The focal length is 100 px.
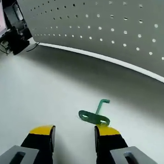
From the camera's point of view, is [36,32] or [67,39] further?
[36,32]

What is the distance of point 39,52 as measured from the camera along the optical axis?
0.306 m

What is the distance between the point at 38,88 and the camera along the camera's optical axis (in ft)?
0.634

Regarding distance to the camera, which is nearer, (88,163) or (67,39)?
(88,163)

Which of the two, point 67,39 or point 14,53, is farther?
point 14,53

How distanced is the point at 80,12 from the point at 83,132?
8.29 inches

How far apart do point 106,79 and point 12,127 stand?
8.02 inches

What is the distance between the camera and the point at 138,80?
16.3 centimetres

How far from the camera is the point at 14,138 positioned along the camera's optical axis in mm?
121

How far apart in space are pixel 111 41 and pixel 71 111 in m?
0.149

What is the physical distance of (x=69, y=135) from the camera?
0.122m

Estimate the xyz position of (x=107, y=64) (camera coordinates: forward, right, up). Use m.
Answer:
(0.205, 0.057, 0.038)

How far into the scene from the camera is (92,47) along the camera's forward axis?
214 millimetres

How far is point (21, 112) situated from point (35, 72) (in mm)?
116

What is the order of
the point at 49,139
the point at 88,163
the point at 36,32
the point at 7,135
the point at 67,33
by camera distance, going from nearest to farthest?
1. the point at 49,139
2. the point at 88,163
3. the point at 7,135
4. the point at 67,33
5. the point at 36,32

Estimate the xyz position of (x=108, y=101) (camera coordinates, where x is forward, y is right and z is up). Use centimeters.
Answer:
(14.8, 4.3, -3.1)

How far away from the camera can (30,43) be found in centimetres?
40.0

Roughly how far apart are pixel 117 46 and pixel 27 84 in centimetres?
21.9

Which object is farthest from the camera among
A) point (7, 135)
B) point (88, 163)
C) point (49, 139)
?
point (7, 135)

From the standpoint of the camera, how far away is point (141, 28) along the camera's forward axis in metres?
0.115

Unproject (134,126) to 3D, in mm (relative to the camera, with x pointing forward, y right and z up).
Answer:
(114, 76, -63)

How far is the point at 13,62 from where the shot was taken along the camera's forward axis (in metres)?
0.315

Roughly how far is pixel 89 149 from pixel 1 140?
17.2 centimetres
